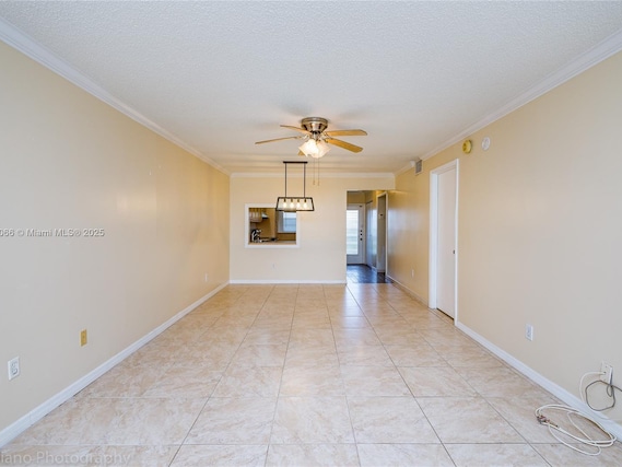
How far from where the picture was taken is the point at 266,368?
106 inches

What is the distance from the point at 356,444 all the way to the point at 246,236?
205 inches

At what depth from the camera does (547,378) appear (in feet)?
7.61

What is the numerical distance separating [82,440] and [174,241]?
2.40 meters

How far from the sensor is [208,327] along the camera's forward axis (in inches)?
149

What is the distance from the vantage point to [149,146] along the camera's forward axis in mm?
3294

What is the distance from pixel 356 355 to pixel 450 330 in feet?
4.57

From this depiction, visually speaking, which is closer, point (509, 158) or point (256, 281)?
point (509, 158)

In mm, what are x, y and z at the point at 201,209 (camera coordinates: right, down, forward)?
(-1688, -369, 4855)

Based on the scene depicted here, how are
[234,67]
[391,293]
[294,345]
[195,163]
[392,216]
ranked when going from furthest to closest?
[392,216] > [391,293] > [195,163] > [294,345] > [234,67]

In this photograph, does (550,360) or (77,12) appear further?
(550,360)

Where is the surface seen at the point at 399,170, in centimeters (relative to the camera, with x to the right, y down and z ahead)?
(171, -122, 605)

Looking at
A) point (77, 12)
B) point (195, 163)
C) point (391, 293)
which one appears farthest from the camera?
point (391, 293)

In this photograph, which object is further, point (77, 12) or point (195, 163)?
point (195, 163)

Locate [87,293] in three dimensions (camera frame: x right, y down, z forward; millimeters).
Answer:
(-1706, 461, 2413)

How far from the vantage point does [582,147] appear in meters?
2.02

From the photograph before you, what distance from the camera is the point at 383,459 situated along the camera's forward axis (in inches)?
64.4

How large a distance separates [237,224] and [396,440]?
5.37m

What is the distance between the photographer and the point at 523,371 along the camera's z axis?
2571mm

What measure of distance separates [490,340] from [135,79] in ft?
12.6

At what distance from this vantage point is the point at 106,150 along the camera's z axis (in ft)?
8.58

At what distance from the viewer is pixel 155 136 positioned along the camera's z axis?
11.3ft

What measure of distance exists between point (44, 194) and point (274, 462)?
2.11 m
